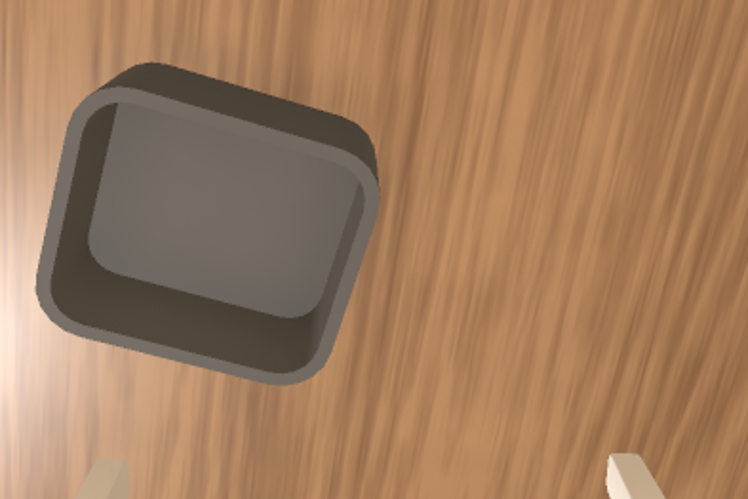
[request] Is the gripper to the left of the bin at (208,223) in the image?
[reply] No.
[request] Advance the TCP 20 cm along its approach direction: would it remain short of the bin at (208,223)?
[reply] Yes.
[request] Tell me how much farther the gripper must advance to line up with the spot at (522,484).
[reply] 11.8 in.
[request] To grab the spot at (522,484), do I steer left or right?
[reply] Right.
